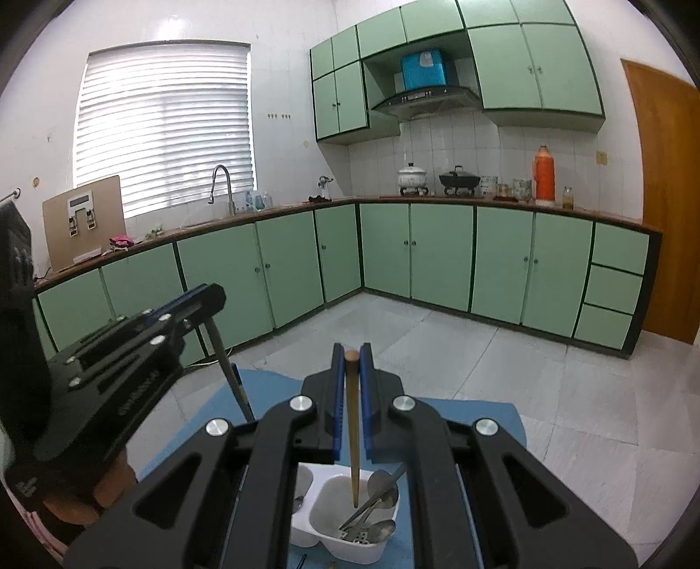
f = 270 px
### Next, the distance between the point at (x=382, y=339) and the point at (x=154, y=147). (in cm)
about 201 centimetres

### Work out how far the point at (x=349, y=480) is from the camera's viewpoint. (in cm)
about 21 centimetres

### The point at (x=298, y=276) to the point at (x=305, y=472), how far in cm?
about 158 centimetres

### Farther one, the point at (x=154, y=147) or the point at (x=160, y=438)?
the point at (x=154, y=147)

